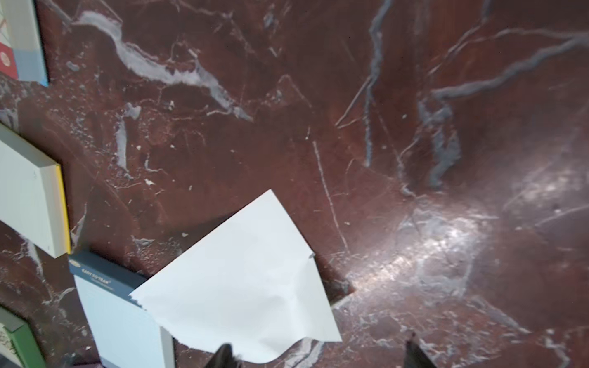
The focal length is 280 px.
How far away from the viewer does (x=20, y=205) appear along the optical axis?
0.248 meters

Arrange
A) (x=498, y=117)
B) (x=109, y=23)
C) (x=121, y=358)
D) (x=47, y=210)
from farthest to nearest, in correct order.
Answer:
(x=121, y=358)
(x=47, y=210)
(x=109, y=23)
(x=498, y=117)

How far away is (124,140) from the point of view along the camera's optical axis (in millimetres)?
192

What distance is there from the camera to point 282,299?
0.179 m

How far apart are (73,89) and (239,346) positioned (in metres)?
0.191

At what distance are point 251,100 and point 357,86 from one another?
54 mm

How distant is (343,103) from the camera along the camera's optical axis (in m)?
0.126

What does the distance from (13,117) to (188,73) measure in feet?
0.566

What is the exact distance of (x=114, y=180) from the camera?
0.210m

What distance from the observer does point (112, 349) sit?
0.285m

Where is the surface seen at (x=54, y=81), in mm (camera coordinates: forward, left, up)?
(198, 154, 61)

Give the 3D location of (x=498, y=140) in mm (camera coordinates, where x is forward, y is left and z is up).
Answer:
(106, -82, 16)

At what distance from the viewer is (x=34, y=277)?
0.327m

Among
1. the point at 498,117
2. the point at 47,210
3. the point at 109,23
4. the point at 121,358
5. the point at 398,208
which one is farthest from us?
the point at 121,358

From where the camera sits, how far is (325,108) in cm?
13.0

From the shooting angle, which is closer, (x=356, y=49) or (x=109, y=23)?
(x=356, y=49)

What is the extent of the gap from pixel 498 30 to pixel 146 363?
344mm

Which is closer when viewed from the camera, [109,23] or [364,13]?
[364,13]

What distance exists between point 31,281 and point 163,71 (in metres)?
0.324

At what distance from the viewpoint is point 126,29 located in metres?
0.160

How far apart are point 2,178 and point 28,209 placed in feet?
0.093

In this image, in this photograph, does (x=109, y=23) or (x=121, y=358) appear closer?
(x=109, y=23)

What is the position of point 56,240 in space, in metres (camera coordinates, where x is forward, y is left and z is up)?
(0.252, 0.200, -0.046)
